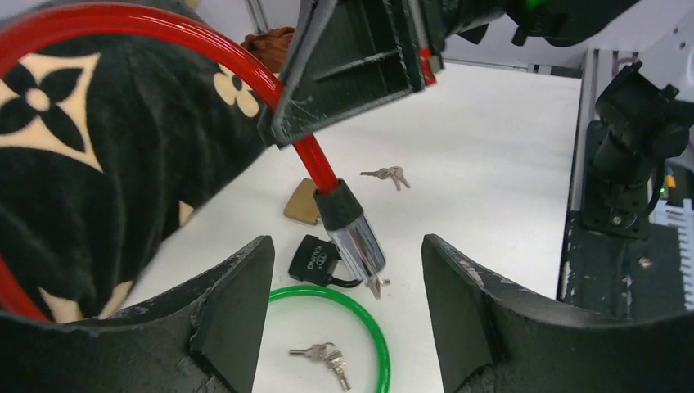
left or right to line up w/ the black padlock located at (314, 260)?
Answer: left
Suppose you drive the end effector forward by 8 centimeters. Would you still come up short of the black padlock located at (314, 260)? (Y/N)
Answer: Y
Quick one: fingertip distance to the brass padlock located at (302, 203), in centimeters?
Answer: 35.7
